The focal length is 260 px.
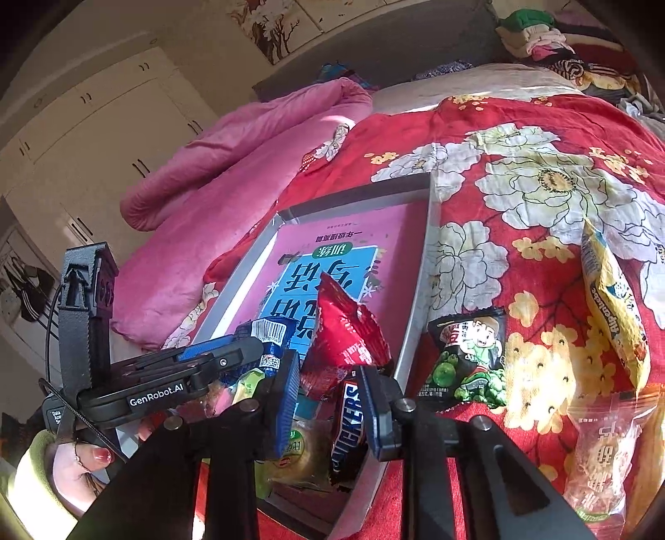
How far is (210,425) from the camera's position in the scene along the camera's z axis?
0.07 metres

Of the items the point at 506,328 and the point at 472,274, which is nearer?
the point at 506,328

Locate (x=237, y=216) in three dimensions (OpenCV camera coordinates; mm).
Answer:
(-168, -136, 433)

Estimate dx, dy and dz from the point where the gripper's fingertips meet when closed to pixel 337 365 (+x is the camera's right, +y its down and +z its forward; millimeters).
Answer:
(2, -3, -18)

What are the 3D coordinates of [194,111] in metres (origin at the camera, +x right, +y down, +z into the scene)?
(-1.475, -1.961, 1.984)

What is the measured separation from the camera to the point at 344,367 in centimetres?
11.2

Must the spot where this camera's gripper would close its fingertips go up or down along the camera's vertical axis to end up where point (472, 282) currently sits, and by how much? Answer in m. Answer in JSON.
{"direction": "up", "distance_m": 0.042}

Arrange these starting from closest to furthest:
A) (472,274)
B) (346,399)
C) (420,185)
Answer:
(346,399) → (472,274) → (420,185)

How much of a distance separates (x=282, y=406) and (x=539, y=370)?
13.0 cm

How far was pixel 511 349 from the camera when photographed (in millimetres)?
116

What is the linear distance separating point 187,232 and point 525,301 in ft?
1.61

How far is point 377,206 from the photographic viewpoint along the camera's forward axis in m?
0.27

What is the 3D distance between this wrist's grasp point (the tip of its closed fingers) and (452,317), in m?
0.08

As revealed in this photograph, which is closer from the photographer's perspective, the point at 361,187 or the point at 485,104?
the point at 361,187

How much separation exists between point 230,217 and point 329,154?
0.840 ft

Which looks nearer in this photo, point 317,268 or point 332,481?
point 332,481

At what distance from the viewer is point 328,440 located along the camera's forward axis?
0.414 ft

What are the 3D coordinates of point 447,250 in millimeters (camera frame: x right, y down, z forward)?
(98, -33, 194)

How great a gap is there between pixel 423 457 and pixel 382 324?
5.06 inches

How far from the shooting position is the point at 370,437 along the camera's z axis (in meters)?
0.07

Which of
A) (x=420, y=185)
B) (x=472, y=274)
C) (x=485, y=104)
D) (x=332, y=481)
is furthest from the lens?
(x=485, y=104)

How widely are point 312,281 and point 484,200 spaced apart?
0.19 m

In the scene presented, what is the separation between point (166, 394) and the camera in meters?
0.11

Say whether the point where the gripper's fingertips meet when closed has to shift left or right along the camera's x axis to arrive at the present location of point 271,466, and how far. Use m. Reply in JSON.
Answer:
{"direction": "left", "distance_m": 0.036}

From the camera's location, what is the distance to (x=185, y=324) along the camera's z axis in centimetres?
39.2

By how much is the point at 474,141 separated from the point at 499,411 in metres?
0.35

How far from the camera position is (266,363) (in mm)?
185
